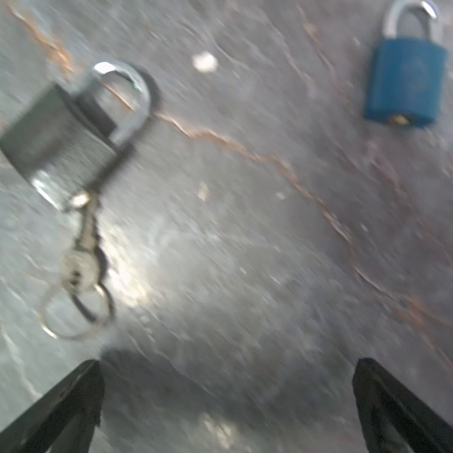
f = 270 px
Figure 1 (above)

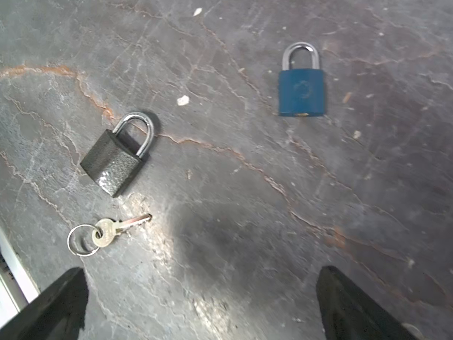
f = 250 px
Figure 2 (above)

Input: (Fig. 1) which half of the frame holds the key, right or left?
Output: left
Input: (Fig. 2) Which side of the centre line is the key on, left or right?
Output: left
